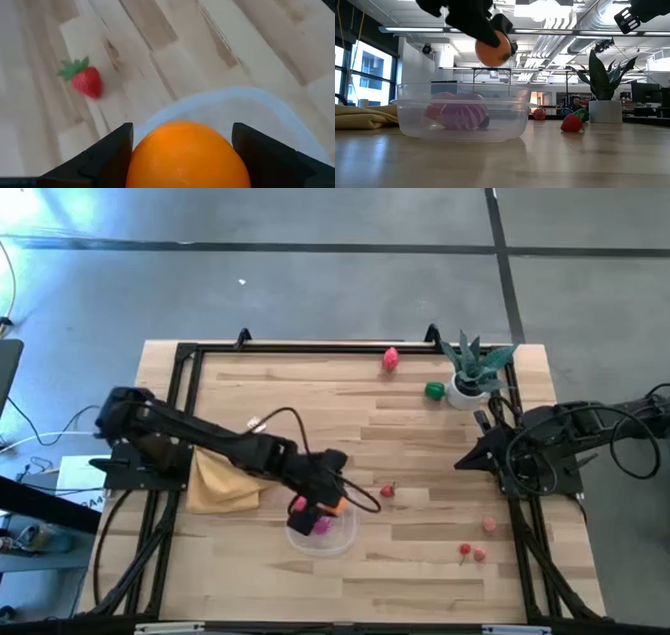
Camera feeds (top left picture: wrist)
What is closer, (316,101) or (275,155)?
(275,155)

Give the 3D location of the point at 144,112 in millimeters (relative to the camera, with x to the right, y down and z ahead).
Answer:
(-26, 20, 250)

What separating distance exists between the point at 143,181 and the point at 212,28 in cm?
24.3

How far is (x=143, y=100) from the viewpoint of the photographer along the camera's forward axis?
255mm

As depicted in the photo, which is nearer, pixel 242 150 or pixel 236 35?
pixel 242 150

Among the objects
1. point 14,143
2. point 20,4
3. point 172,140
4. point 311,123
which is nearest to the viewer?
point 172,140

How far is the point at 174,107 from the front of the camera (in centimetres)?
24.8

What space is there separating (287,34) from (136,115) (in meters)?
0.210

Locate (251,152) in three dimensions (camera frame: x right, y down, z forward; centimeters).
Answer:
(3.3, 2.3, 8.6)

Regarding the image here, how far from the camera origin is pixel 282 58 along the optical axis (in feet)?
0.849

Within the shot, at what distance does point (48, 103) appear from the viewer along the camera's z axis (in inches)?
10.45

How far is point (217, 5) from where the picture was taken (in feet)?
0.970

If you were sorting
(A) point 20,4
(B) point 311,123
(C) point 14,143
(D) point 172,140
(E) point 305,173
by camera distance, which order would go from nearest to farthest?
(E) point 305,173
(D) point 172,140
(B) point 311,123
(C) point 14,143
(A) point 20,4

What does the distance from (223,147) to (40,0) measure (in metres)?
0.365

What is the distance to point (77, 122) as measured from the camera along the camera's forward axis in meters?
0.253

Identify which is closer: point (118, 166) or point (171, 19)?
point (118, 166)

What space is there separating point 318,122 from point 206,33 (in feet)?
0.530

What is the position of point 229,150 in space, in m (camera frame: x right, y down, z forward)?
(0.024, 0.022, 0.085)

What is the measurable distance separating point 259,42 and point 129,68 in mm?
163

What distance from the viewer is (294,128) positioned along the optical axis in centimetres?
22.7

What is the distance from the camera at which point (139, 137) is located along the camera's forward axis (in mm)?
240

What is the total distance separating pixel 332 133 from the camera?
8.78 inches

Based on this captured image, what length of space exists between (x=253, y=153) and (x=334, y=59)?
0.789 ft
